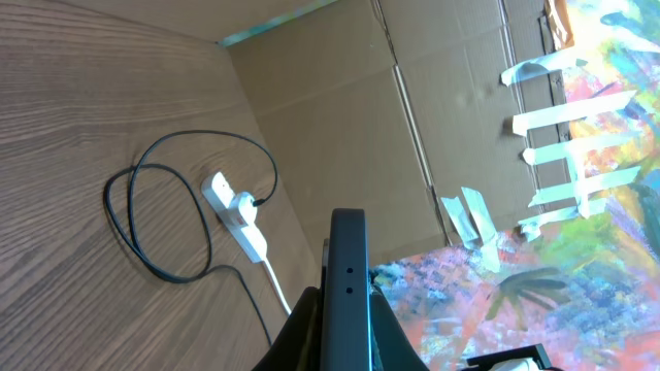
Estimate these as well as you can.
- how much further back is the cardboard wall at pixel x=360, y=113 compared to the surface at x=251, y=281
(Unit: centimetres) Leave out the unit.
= 32.2
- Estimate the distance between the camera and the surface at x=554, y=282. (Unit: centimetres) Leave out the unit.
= 111.6
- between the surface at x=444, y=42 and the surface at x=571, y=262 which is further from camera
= surface at x=571, y=262
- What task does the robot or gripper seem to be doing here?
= Possibly handling a cable or plug.
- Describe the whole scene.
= A wood-grain surface holds a white power strip with a plug in it and a looped black cable. Beside it stands brown cardboard joined with strips of pale tape, next to a brightly coloured, paint-like patterned surface. A dark gripper part reaches in from the bottom of the view.
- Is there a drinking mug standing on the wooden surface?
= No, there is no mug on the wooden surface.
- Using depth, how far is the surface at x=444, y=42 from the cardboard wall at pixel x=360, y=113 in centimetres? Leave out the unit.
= 29.6
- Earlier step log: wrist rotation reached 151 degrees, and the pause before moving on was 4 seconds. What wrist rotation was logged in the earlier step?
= The logged wrist rotation was 151 degrees.
